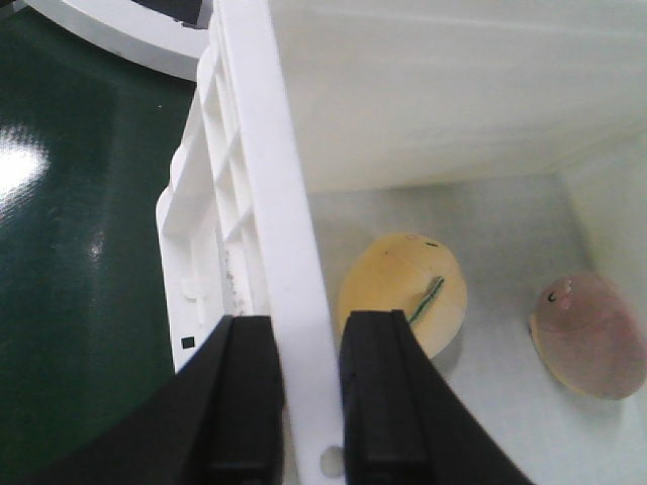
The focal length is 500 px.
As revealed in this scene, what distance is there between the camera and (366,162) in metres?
0.339

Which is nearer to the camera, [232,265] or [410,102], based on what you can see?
[232,265]

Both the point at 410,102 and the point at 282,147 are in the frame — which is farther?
the point at 410,102

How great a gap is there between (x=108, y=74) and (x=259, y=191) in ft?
1.110

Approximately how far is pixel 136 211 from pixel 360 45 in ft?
0.791

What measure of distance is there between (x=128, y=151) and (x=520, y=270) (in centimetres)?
33.4

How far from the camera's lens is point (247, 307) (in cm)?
14.3

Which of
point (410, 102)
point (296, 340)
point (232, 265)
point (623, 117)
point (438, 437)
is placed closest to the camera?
point (438, 437)

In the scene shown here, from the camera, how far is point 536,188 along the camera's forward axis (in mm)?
460

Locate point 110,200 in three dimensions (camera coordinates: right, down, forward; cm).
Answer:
(-14.8, -1.5, 36.9)

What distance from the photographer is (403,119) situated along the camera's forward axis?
0.283 meters

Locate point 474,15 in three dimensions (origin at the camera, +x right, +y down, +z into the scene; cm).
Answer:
(6.2, -7.7, 18.9)

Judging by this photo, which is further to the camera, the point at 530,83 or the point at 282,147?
the point at 530,83

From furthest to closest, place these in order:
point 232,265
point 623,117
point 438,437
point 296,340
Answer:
point 623,117 > point 232,265 > point 296,340 > point 438,437

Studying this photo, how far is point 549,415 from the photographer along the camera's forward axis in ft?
1.255

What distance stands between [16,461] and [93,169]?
19.7cm

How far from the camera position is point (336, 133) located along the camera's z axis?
0.282 m

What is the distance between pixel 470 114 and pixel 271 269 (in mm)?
224

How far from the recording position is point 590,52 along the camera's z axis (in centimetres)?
24.2

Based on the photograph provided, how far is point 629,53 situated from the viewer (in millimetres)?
253

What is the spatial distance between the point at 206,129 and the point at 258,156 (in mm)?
59

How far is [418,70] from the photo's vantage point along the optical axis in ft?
0.728

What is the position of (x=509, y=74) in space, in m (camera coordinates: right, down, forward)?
(0.098, -0.072, 0.248)
